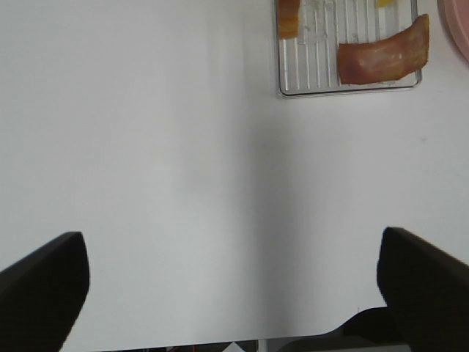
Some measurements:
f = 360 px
Query: how much do we translate the arm in the plane at right angles to the fingers to target the bacon strip at pixel <388, 59>
Result: 0.154 metres right / 0.039 metres up
Query: Along the gripper's axis, how far is the bacon strip at pixel <388, 59> ahead of the jaws?
Result: 0.260 metres
